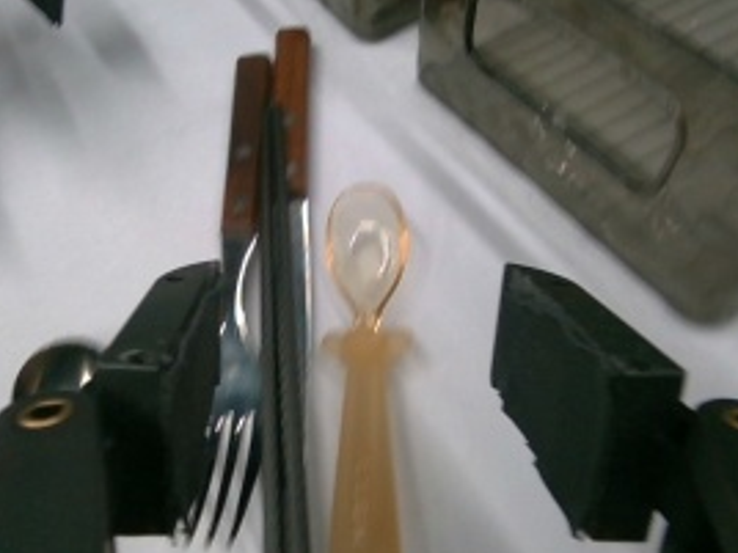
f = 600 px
Input: Hey, which is nearer the camera, the fork at pixel (x=232, y=386) or the surface at (x=136, y=226)?
A) the surface at (x=136, y=226) B) the fork at pixel (x=232, y=386)
Output: B)
Input: Tell me the distance from the viewpoint to the black chopstick at pixel (x=276, y=386).
A) 51 centimetres B) 36 centimetres C) 18 centimetres D) 25 centimetres
Output: C)
Input: How far away does the amber plastic spoon at pixel (x=367, y=345) sit from the point where this was shot?
A) 18 centimetres B) 37 centimetres C) 26 centimetres D) 54 centimetres
Output: A)
Input: which of the surface at (x=422, y=224) and the surface at (x=152, y=4) does the camera see from farther away
A) the surface at (x=422, y=224) B) the surface at (x=152, y=4)
Output: B)
Input: which one is more distant the surface at (x=642, y=287) or the surface at (x=502, y=372)
A) the surface at (x=642, y=287) B) the surface at (x=502, y=372)
Output: A)
Input: Please report the distance between the lens and the surface at (x=285, y=386).
A) 9 centimetres B) 18 centimetres
Output: B)
